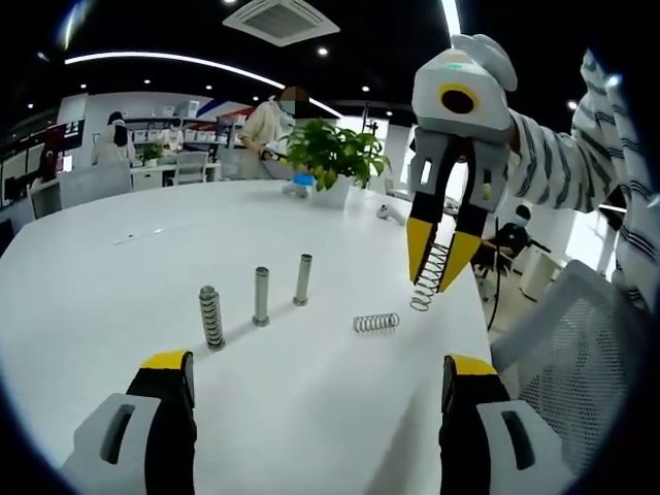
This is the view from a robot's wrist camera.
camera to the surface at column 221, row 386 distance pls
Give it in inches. 5.0 inches
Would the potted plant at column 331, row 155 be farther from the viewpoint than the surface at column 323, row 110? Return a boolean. false
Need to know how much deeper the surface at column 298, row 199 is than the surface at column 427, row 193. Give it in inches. 27.3 inches
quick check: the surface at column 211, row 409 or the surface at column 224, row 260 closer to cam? the surface at column 211, row 409
